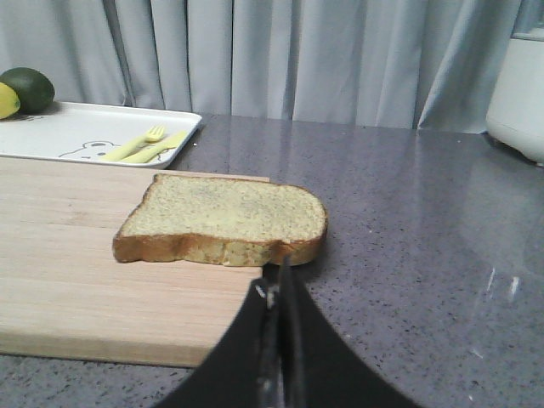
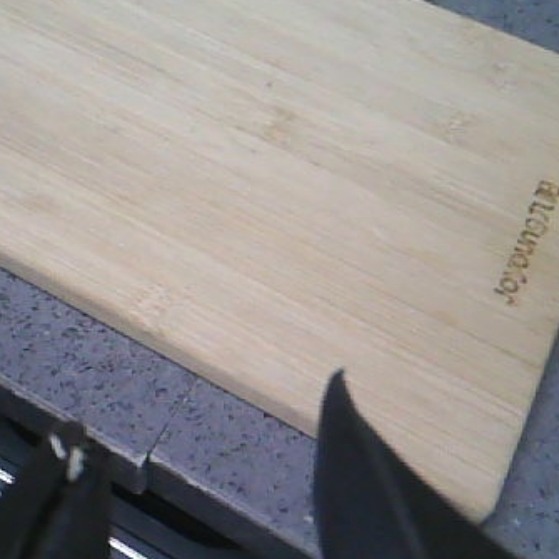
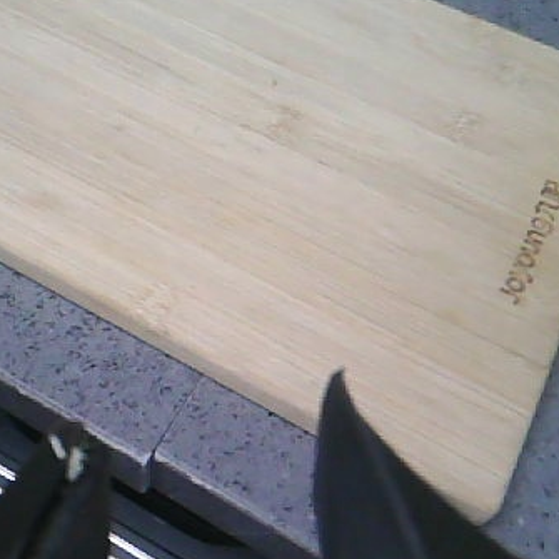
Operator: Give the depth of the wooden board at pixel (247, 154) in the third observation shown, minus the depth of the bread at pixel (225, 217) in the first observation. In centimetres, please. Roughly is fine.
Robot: 7 cm
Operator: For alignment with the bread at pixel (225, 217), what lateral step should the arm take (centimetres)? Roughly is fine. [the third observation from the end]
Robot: left 4 cm
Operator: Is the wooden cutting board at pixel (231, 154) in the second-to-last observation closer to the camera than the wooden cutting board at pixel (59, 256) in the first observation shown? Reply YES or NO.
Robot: NO
